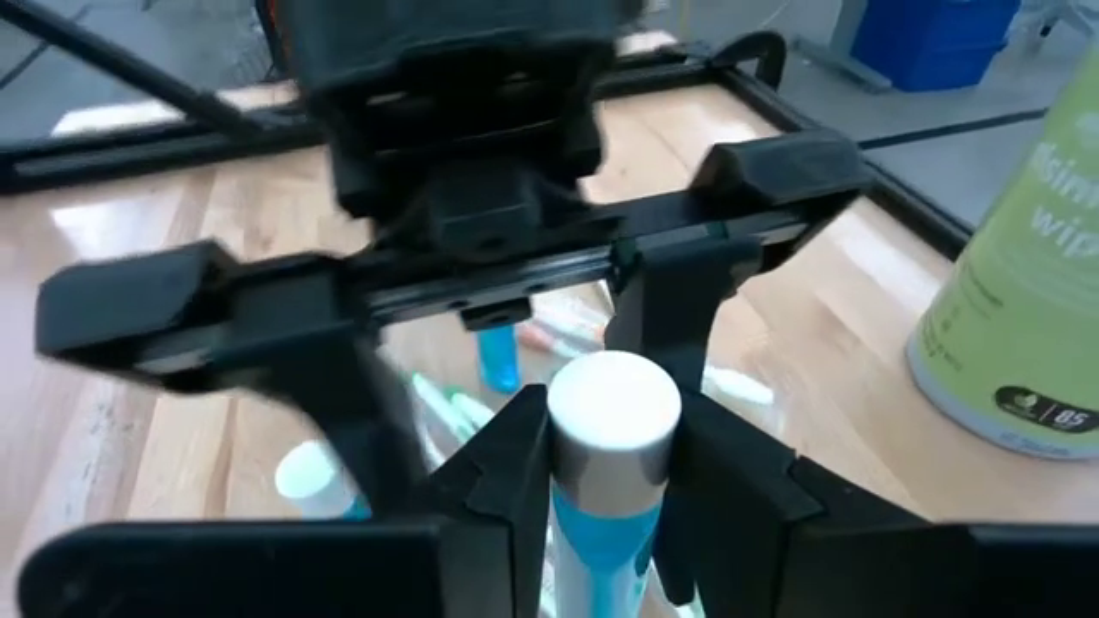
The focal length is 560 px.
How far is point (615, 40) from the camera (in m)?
0.090
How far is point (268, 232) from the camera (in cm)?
45.0
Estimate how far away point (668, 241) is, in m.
0.128
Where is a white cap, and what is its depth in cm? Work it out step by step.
Pixel: (615, 405)
Edge pixels: (614, 351), (614, 515)
Span in the image = 515 - 351 = 164 px
Real span ~ 3.0 cm
Depth = focal length * real span / span in the image = 560 * 3.0 / 164 = 10.2 cm
